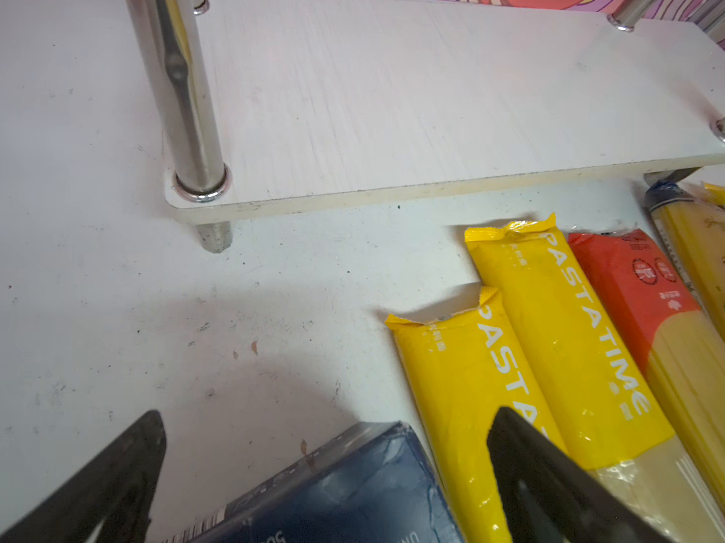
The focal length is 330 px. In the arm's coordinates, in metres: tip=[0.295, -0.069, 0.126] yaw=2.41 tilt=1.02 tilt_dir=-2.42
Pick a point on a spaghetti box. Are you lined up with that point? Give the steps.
Spaghetti box: pixel (362, 490)
Where the gripper would land if it went straight down: (286, 445)
Gap right in the picture ≈ 0.023 m
Gap up in the picture ≈ -0.015 m
Picture right, in the arm's axes = (cos(yaw), sin(yaw)) = (cos(2.41), sin(2.41)) = (-0.744, 0.668)
Picture up, in the arm's axes = (-sin(yaw), cos(yaw)) = (-0.668, -0.744)
Move = gap right × picture right + gap up × picture up = 0.023 × (-0.744, 0.668) + (-0.015) × (-0.668, -0.744) = (-0.007, 0.027) m
Target = tip + move = (0.295, -0.069) + (-0.007, 0.027) = (0.288, -0.042) m
Distance to move = √((-0.007)² + 0.027²) = 0.028 m
Lined up (within 0.02 m)? 0.028 ≥ 0.02, so no
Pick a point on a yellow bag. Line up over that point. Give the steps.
Yellow bag: pixel (464, 360)
Where the gripper would land if it went straight down: (286, 445)
Gap right in the picture ≈ 0.106 m
Gap up in the picture ≈ 0.042 m
Picture right, in the arm's axes = (cos(yaw), sin(yaw)) = (cos(2.41), sin(2.41)) = (-0.744, 0.668)
Picture up, in the arm's axes = (-sin(yaw), cos(yaw)) = (-0.668, -0.744)
Move = gap right × picture right + gap up × picture up = 0.106 × (-0.744, 0.668) + 0.042 × (-0.668, -0.744) = (-0.107, 0.040) m
Target = tip + move = (0.295, -0.069) + (-0.107, 0.040) = (0.188, -0.029) m
Distance to move = √((-0.107)² + 0.040²) = 0.114 m
Already lined up (within 0.02 m)? 0.114 ≥ 0.02, so no
